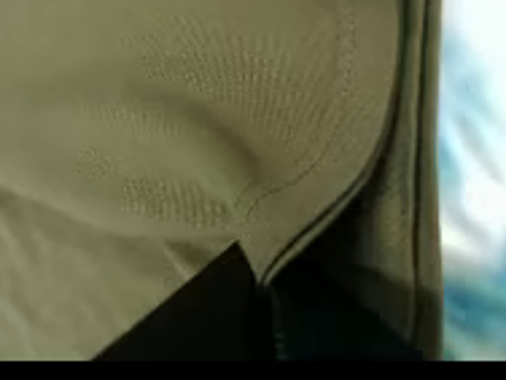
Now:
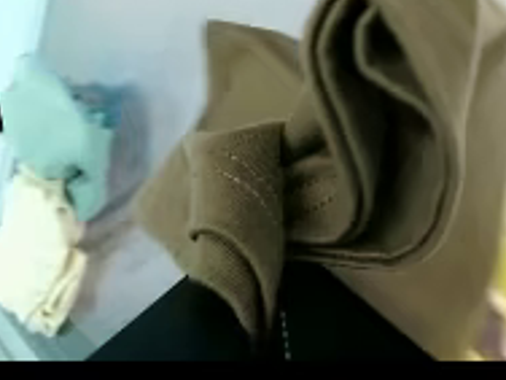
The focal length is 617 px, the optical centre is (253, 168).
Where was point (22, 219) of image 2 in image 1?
out of view
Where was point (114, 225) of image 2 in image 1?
out of view
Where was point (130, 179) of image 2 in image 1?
out of view
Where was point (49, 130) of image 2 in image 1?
out of view
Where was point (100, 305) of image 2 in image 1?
out of view
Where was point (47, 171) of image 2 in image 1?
out of view
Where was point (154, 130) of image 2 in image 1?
out of view
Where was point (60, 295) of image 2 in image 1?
out of view
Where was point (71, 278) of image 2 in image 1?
out of view
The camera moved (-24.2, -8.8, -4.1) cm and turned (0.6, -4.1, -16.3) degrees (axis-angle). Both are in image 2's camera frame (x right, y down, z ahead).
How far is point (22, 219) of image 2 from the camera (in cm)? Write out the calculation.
Match in image 1: out of view, so can't triangulate
Estimated depth ≈ 85.5 cm
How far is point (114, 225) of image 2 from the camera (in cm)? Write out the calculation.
Match in image 1: out of view, so can't triangulate
Estimated depth ≈ 81.5 cm
